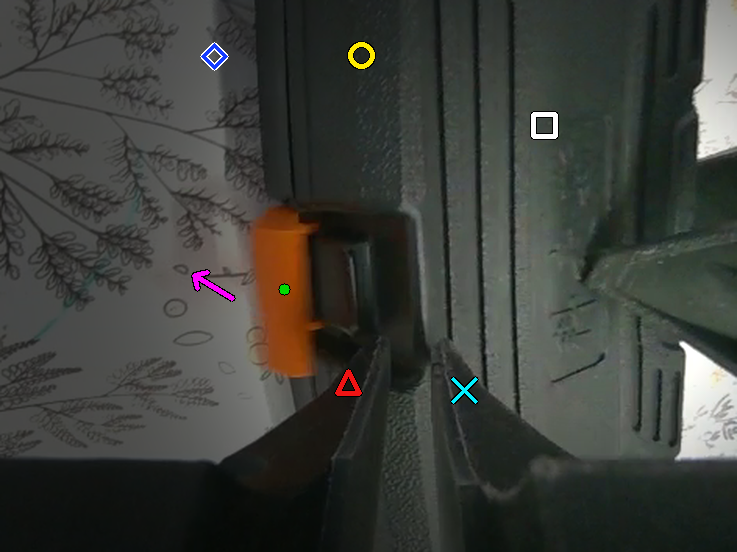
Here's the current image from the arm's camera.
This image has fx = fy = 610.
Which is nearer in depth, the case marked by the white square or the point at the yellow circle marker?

The point at the yellow circle marker

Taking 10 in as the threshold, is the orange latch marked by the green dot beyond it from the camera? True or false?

False

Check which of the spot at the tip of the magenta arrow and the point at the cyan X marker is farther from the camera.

The spot at the tip of the magenta arrow

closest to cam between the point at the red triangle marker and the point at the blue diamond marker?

The point at the red triangle marker

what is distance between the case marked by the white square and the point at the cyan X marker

3 in

